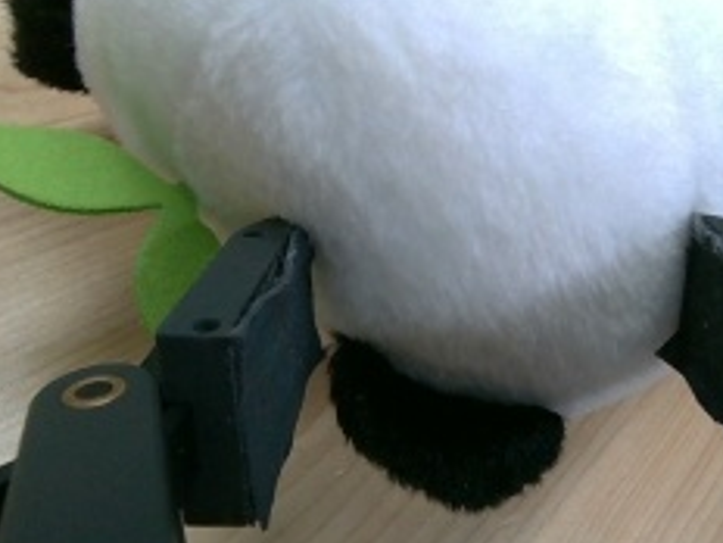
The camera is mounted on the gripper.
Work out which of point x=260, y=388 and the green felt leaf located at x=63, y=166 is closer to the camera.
Point x=260, y=388 is closest.
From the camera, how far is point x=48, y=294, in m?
Somewhere near 0.158 m.
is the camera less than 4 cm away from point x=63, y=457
No.
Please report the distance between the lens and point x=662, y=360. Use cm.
Close to 10.0 cm.
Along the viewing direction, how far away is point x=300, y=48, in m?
Its depth is about 0.104 m.
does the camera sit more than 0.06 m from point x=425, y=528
Yes.
